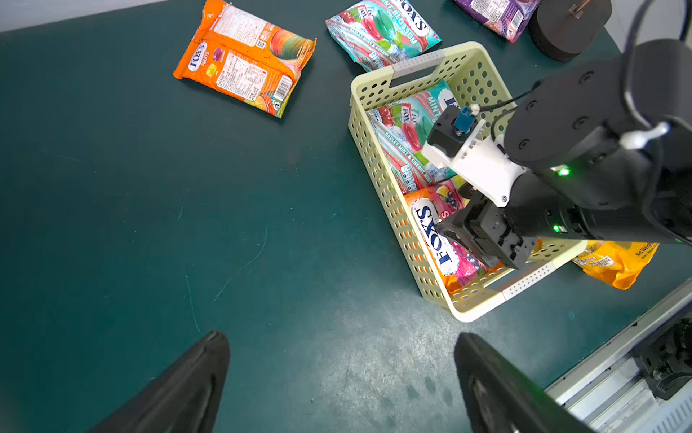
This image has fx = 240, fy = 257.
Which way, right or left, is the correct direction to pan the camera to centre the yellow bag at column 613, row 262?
Right.
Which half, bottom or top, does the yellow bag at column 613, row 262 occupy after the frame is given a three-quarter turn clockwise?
Top.
